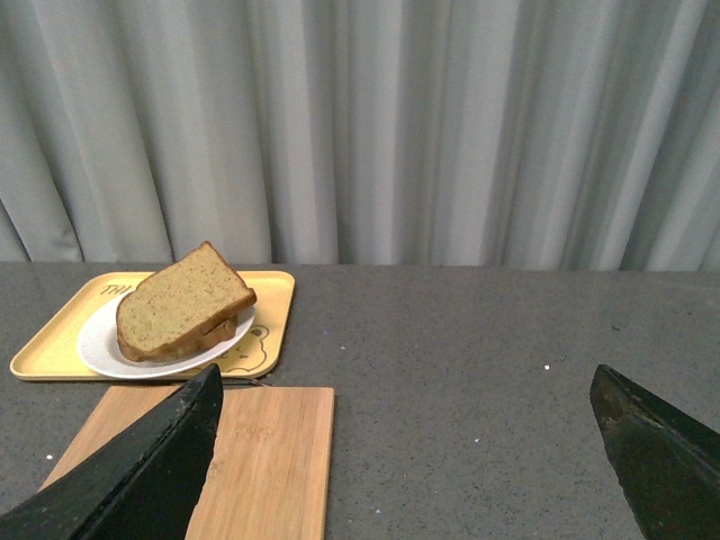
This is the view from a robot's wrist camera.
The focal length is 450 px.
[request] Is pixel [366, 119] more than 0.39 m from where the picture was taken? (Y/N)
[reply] Y
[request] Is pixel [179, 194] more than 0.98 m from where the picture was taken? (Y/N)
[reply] N
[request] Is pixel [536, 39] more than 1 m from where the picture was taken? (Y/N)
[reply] N
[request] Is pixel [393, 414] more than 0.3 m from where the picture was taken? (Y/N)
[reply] Y
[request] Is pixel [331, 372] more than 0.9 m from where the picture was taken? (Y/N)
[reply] N
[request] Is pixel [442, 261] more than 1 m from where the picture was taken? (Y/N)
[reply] N
